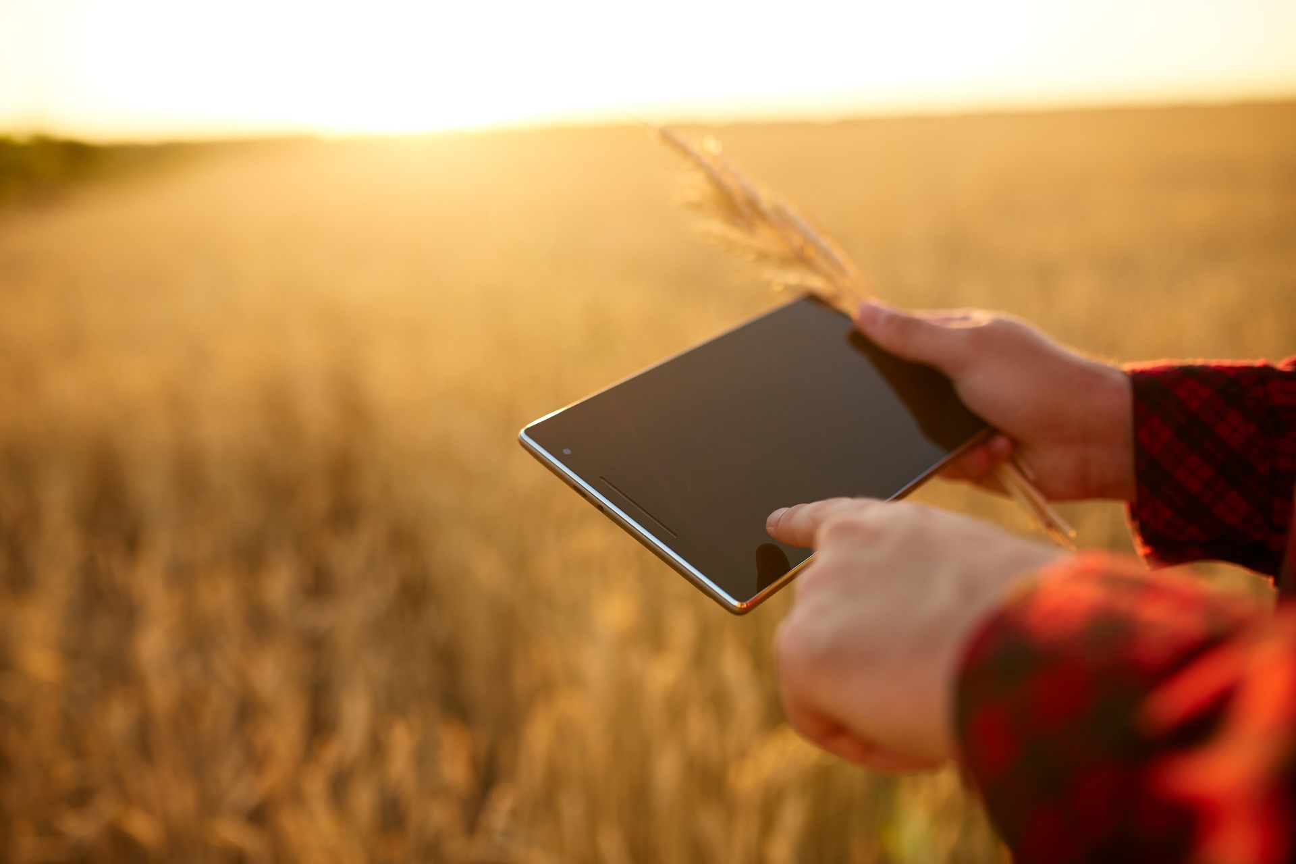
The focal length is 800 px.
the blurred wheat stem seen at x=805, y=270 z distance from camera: 38.8 cm
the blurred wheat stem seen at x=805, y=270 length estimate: 28.0 cm
